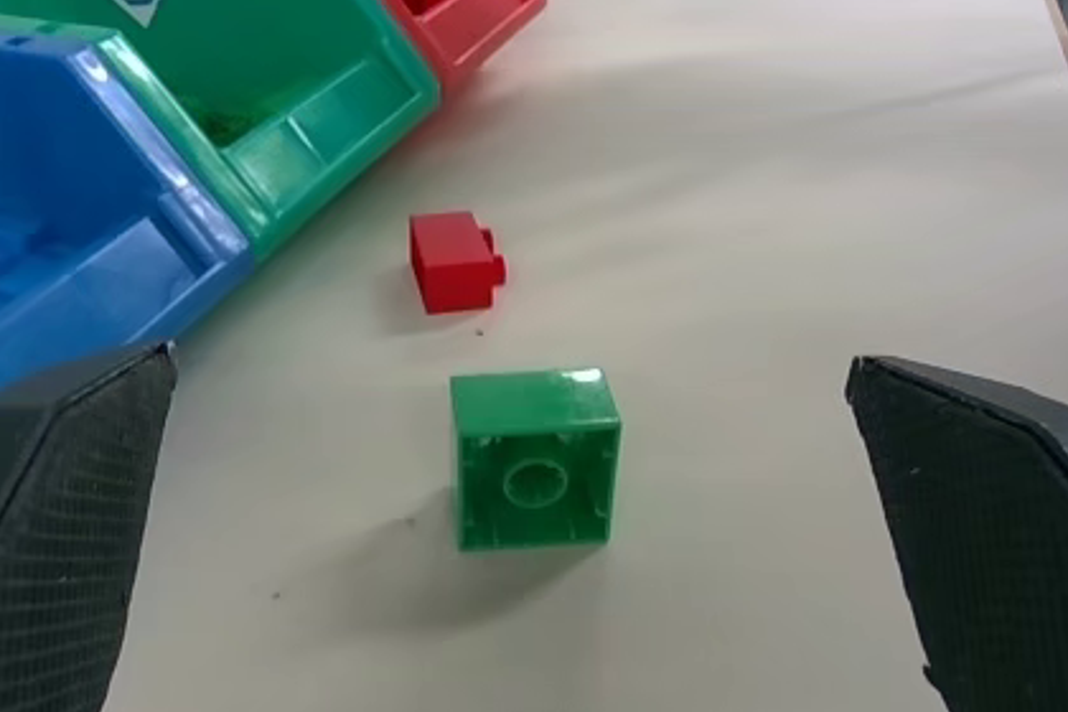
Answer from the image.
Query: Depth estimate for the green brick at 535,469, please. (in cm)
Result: The camera is 20.0 cm from the green brick at 535,469.
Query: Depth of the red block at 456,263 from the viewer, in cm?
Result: About 28.1 cm.
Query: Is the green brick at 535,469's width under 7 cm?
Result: Yes.
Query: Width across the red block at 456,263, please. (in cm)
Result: Probably around 2.5 cm.
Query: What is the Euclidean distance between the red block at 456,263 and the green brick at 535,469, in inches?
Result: Around 3.7 in.
